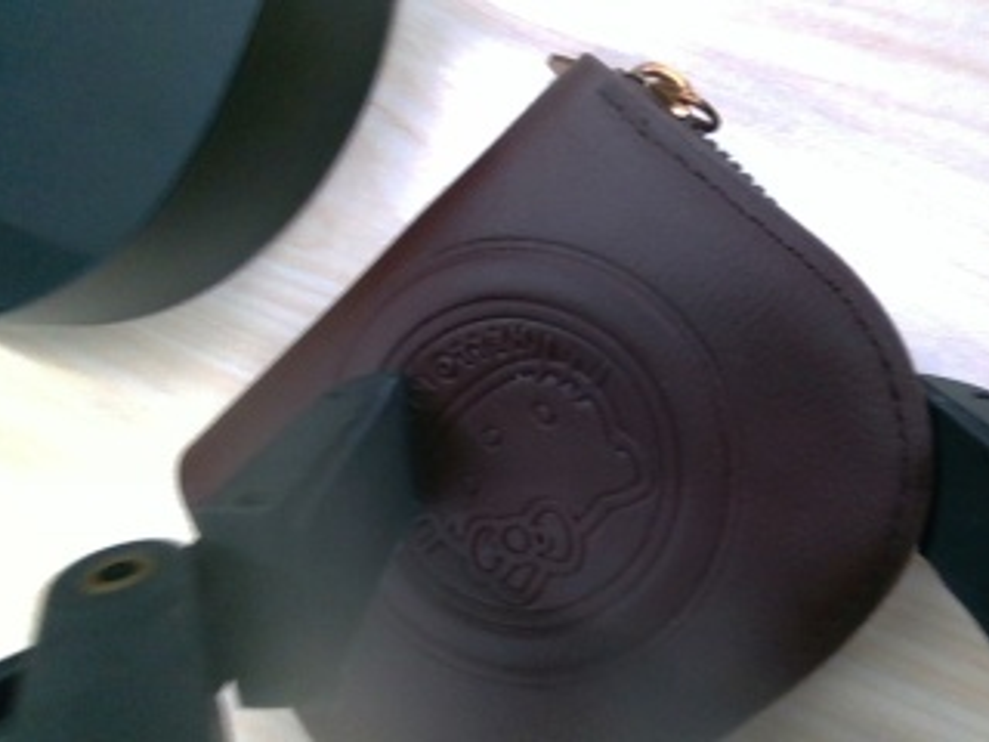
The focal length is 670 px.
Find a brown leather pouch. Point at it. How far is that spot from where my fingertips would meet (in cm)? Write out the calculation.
Where the fingertips would meet: pixel (645, 409), depth ≈ 11.2 cm
Brown leather pouch: pixel (644, 350), depth ≈ 8.8 cm
Forward = object depth - fingertip depth = 8.8 - 11.2 = -2.4 cm
Right of the fingertips ≈ -0.2 cm
Down from the fingertips ≈ -0.9 cm
Straight-line distance = √(forward² + right² + down²) = √((-2.4)² + (-0.2)² + (-0.9)²) = 2.6 cm
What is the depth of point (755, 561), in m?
0.09
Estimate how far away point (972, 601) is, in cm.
7.7
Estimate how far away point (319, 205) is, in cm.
12.9
